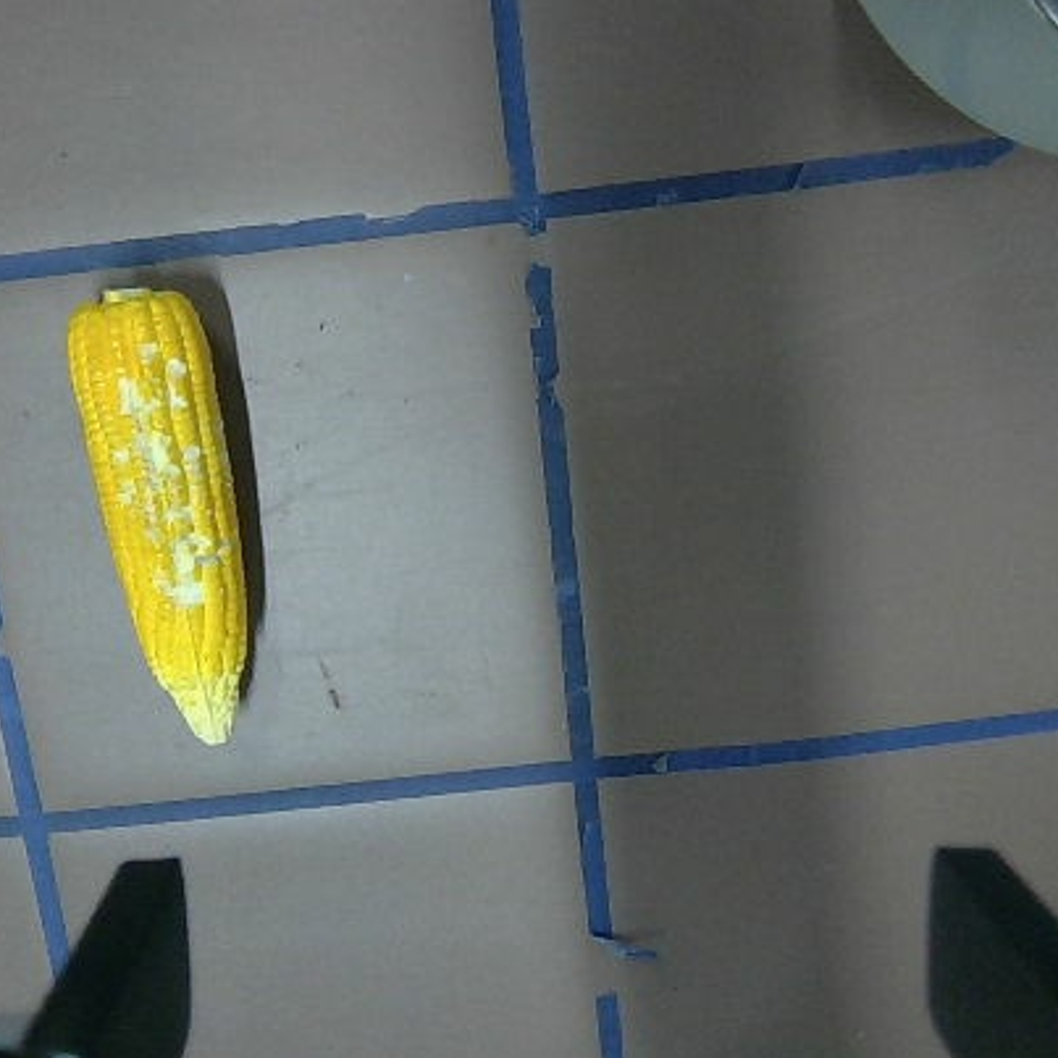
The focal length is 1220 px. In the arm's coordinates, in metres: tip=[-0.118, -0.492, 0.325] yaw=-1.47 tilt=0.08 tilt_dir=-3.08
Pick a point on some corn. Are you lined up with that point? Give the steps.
Corn: pixel (140, 363)
Where the gripper would land: (492, 434)
Offset right in the image ≈ -0.126 m
Offset up in the image ≈ 0.037 m
Image right, in the arm's axes = (cos(yaw), sin(yaw)) = (cos(-1.47), sin(-1.47)) = (0.101, -0.995)
Image up, in the arm's axes = (-sin(yaw), cos(yaw)) = (0.995, 0.101)
Move = offset right * image right + offset up * image up = -0.126 * (0.101, -0.995) + 0.037 * (0.995, 0.101) = (0.024, 0.129) m
New position = tip + move = (-0.118, -0.492) + (0.024, 0.129) = (-0.094, -0.363) m
Length of the move = sqrt(0.024^2 + 0.129^2) = 0.131 m
Lined up (within 0.02 m)? 0.131 >= 0.02, so no
